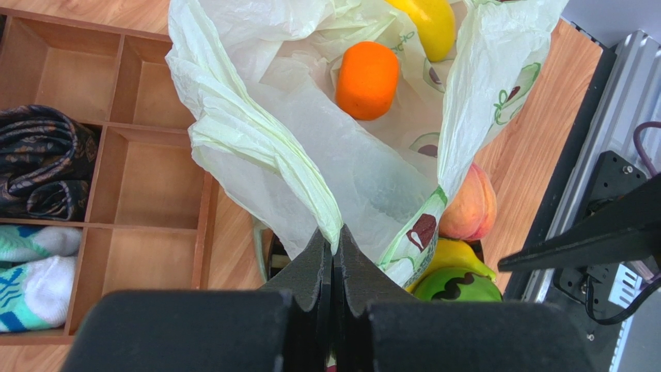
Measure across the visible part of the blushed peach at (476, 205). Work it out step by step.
Real size ≈ 6.3 cm
Edges: (457, 239), (490, 181)
Size in pixels = √((490 − 457)² + (239 − 181)²) = 67 px
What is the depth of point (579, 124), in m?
0.458
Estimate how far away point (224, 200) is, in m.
0.331
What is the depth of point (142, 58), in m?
0.324
